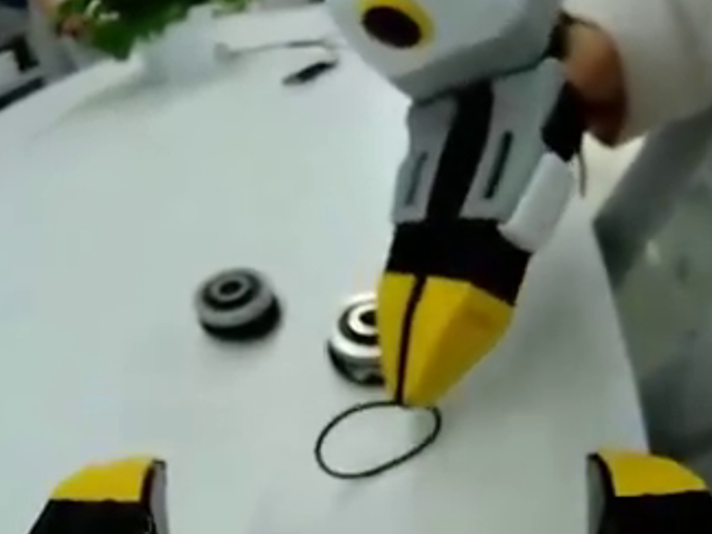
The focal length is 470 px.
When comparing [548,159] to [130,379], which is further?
[130,379]

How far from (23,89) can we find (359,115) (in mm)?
2433

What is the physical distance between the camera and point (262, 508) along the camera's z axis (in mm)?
158

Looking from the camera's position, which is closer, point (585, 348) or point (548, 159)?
point (548, 159)

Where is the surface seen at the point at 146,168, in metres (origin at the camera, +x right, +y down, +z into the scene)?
(-0.209, -0.096, 0.424)

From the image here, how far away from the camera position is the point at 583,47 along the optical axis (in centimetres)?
16.8

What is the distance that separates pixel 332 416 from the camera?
0.628 feet

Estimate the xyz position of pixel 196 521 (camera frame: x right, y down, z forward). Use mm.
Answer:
(-61, 98, 152)

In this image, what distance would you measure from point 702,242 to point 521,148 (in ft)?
0.548

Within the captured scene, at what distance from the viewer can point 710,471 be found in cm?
17.9

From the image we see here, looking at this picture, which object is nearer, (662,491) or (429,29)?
(662,491)

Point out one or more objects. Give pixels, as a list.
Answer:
- ring [381, 442]

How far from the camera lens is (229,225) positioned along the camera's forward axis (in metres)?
0.322

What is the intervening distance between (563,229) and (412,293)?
17.1cm

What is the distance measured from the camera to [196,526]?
0.494ft

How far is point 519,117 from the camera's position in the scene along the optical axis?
151 millimetres

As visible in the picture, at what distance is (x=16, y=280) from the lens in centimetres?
28.6

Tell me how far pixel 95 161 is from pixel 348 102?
11.98 inches
